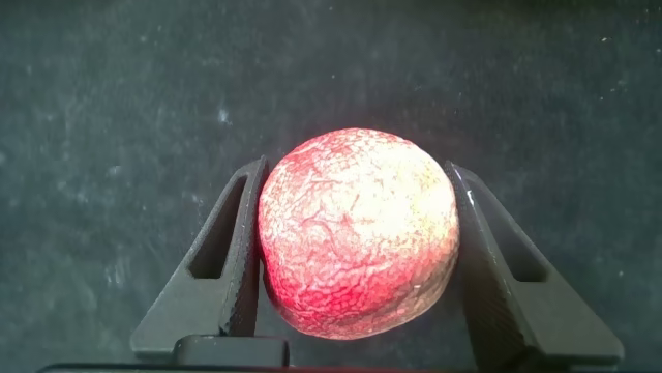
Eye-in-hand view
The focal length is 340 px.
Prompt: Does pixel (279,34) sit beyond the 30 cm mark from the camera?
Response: No

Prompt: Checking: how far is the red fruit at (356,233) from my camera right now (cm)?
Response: 9.0 cm

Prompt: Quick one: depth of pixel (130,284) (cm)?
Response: 14.5 cm

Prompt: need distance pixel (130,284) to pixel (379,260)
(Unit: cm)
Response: 11.6 cm

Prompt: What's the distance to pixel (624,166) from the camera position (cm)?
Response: 14.3 cm

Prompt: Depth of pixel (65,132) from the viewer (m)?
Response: 0.143 m

